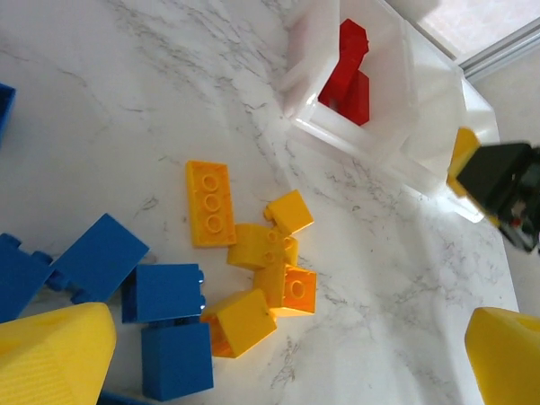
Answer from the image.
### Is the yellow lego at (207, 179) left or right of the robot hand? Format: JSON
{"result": "left"}

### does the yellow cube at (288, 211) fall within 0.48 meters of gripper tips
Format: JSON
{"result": true}

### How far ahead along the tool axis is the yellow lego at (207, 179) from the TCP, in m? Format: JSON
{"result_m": 0.175}

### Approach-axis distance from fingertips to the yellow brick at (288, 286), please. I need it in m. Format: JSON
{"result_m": 0.124}

